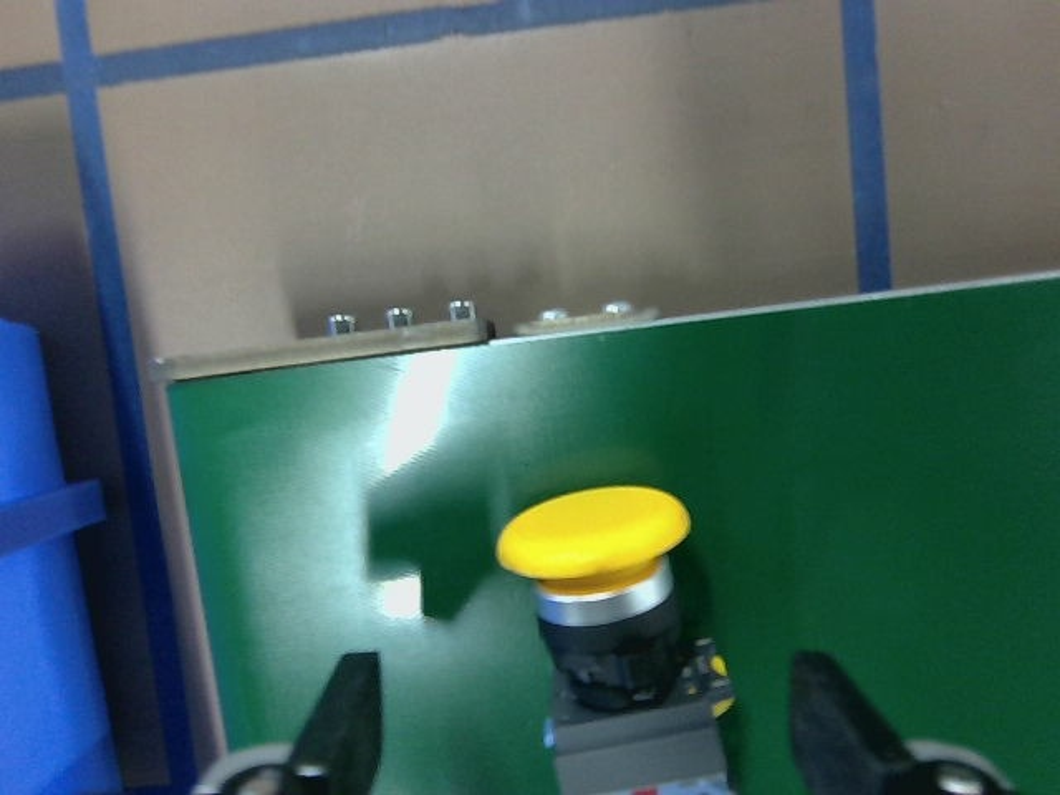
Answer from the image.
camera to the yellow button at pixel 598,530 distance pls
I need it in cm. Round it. That's 16 cm.
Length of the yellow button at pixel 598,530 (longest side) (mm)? Maybe 43 mm.
